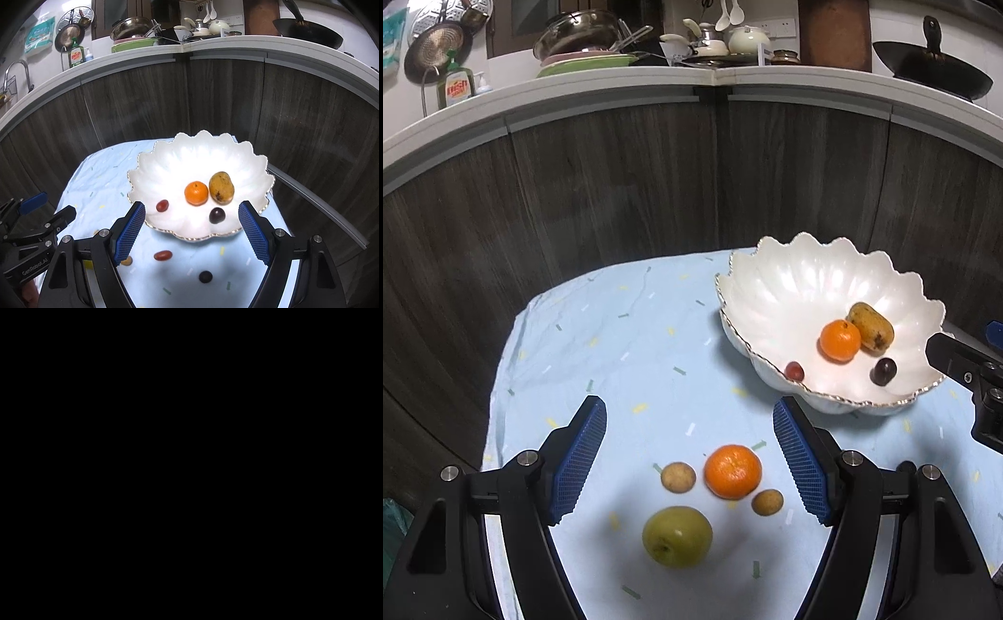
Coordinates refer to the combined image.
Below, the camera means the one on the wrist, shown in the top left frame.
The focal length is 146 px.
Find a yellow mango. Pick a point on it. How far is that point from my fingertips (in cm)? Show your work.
Where the fingertips would meet: pixel (193, 203), depth ≈ 12.9 cm
Yellow mango: pixel (221, 187), depth ≈ 26.3 cm
Ahead = object depth - fingertip depth = 26.3 - 12.9 = 13.4 cm
Right of the fingertips ≈ 5.4 cm
Down from the fingertips ≈ 1.0 cm
Straight-line distance = sqrt(ahead^2 + right^2 + down^2) = sqrt(13.4^2 + 5.4^2 + 1.0^2) = 14.5 cm
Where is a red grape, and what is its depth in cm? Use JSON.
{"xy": [162, 256], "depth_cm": 19.8}
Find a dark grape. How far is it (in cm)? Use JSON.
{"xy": [205, 277], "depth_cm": 16.9}
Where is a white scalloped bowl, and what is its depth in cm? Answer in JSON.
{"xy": [165, 161], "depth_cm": 36.3}
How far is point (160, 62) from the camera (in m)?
0.483
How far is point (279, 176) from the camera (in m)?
0.415
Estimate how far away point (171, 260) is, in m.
0.201
